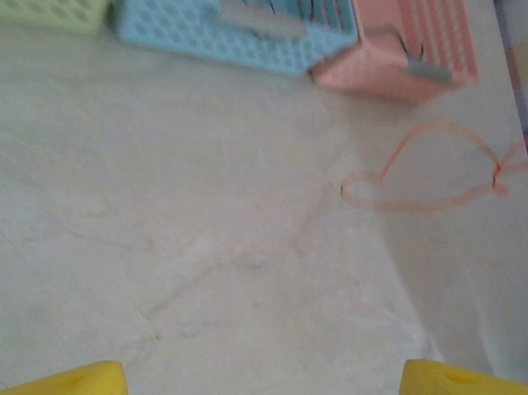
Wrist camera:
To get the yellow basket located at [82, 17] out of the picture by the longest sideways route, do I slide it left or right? right
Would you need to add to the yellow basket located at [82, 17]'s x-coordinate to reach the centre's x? yes
